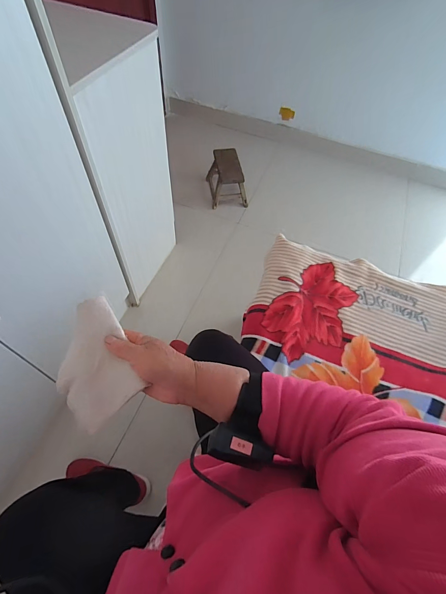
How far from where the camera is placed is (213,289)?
1293mm

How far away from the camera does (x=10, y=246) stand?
0.596 m

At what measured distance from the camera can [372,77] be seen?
162.1 cm

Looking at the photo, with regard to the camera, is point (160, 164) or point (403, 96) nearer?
point (160, 164)

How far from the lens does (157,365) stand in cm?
36.1

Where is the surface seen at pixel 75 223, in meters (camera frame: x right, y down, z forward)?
(-0.358, -0.179, 0.734)

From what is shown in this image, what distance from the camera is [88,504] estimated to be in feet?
2.197

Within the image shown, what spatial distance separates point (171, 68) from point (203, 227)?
1180 millimetres

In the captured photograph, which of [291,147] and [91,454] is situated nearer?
[91,454]

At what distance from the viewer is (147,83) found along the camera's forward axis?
0.809m

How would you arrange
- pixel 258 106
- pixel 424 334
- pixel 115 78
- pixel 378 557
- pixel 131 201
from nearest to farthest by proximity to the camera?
pixel 378 557 < pixel 115 78 < pixel 424 334 < pixel 131 201 < pixel 258 106

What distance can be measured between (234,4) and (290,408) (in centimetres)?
197.9

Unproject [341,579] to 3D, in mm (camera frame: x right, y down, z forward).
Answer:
(70, 165, 177)

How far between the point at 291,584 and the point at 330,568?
0.086ft

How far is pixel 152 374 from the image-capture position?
0.361 m

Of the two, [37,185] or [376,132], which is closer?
[37,185]

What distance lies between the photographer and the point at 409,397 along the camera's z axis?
2.167ft

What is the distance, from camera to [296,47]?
1.554 meters

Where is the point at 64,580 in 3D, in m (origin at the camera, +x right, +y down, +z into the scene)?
(-0.308, 0.550, 0.588)

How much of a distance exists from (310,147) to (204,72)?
2.588ft

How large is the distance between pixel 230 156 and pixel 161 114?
2.238 feet

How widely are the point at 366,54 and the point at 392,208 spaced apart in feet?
2.727

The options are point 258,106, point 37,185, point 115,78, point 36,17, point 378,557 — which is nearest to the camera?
point 378,557
